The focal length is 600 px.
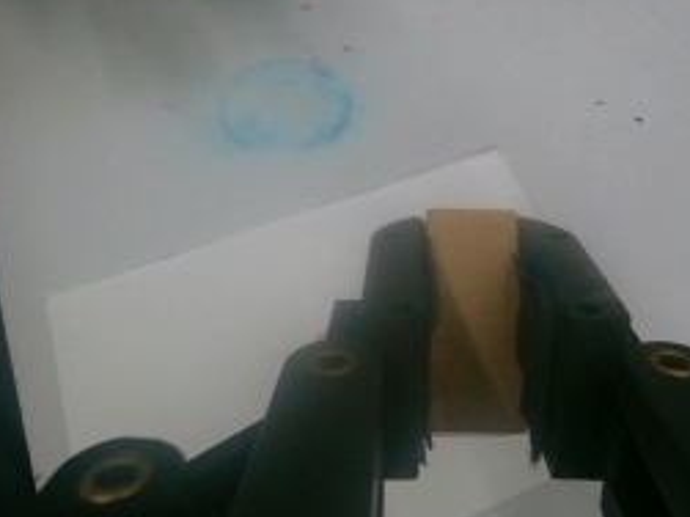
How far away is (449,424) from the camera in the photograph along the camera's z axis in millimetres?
92

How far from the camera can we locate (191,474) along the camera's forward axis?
0.214 ft

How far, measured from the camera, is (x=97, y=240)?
0.202 meters

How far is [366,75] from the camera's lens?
229mm

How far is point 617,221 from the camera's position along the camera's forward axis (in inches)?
7.54

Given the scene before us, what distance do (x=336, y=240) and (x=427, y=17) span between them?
0.110 meters

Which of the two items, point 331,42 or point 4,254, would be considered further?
point 331,42

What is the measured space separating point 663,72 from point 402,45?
10.4 centimetres

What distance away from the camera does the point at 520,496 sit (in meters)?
0.155

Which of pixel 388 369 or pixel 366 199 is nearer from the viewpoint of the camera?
pixel 388 369

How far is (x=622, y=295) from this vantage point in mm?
179

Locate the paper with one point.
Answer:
[237, 323]

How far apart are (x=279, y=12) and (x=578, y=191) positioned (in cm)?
14.1

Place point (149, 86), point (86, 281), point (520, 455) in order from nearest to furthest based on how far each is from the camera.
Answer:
point (520, 455)
point (86, 281)
point (149, 86)

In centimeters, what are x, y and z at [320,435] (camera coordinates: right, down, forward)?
(-0.2, 1.8, 6.2)

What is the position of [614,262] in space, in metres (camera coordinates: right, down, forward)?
(0.087, 0.001, 0.185)

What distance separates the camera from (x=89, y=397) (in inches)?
7.02

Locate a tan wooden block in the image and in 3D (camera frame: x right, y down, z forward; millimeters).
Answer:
(474, 323), at (21, 10, 95)

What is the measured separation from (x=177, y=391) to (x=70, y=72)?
13.6 centimetres
